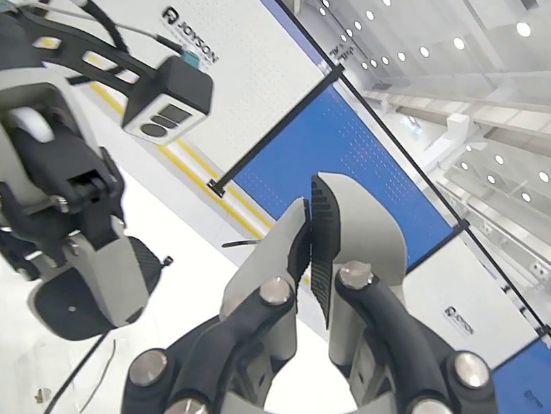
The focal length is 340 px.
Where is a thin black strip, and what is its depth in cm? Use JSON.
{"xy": [335, 74], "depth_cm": 160.2}
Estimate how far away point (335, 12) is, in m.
6.604
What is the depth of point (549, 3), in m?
3.684
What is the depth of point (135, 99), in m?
0.219
